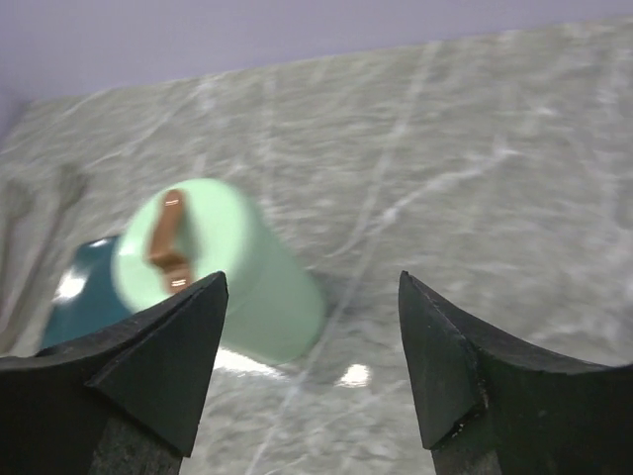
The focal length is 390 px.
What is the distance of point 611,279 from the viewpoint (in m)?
0.329

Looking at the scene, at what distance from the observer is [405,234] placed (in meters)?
0.404

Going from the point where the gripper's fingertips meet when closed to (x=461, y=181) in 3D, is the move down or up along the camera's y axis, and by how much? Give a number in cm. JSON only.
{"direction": "up", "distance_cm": 7.6}

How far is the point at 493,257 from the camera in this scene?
36.7 centimetres

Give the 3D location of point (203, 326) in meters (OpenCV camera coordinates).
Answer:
(-0.038, 0.029, 0.122)

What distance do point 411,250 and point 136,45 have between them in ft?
1.808

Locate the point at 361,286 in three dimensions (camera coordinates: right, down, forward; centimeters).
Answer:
(3.8, 5.1, 39.1)

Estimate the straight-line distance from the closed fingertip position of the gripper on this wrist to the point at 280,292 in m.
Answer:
0.145

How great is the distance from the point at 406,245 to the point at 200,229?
218 mm

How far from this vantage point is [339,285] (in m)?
0.398

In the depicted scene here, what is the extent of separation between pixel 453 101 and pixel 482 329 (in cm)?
43.3

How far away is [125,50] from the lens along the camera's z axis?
633 mm

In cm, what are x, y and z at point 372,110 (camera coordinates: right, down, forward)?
(6.2, -15.9, 49.6)

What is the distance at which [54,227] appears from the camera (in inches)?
22.41

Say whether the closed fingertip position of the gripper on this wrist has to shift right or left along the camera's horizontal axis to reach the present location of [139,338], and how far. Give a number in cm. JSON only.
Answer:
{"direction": "left", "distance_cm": 3.5}

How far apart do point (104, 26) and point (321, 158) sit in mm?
425

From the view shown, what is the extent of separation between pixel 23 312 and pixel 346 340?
0.440 meters

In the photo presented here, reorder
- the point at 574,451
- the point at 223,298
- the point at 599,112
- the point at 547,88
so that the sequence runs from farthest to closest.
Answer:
the point at 547,88 > the point at 599,112 > the point at 223,298 > the point at 574,451

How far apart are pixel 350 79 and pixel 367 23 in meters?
0.076

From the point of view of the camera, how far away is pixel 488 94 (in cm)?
45.5

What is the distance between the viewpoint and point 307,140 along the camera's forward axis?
50.5cm

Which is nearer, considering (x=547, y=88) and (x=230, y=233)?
(x=230, y=233)

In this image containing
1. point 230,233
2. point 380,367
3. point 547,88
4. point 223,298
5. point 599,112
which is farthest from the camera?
point 547,88

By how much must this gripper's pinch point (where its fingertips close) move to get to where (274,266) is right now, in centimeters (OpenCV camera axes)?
(-2.9, 0.3, 12.1)

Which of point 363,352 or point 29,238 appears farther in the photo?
point 29,238

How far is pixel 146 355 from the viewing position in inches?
3.36

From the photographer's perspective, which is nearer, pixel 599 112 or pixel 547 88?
pixel 599 112
